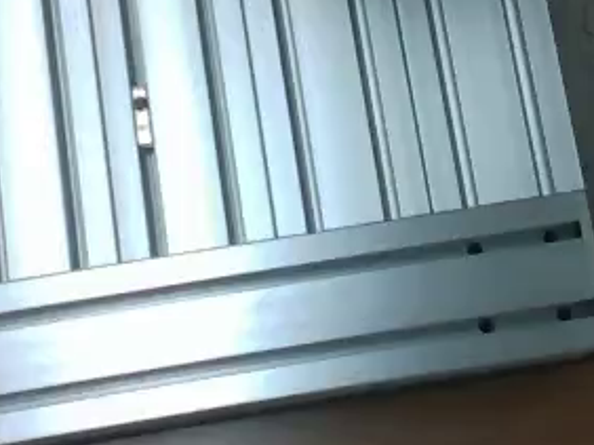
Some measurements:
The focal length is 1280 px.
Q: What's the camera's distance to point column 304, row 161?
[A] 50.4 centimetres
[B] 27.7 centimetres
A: [A] 50.4 centimetres
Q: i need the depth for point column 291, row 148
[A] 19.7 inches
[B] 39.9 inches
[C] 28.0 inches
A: [A] 19.7 inches
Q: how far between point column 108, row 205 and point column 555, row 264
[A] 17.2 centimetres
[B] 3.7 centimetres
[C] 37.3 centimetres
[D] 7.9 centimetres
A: [A] 17.2 centimetres
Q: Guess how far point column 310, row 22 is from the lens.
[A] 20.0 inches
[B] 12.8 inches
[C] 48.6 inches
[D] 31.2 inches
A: [A] 20.0 inches
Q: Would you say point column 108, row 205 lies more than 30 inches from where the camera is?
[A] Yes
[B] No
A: [B] No
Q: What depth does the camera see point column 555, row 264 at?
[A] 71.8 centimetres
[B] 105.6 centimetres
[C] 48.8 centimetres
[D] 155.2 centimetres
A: [C] 48.8 centimetres
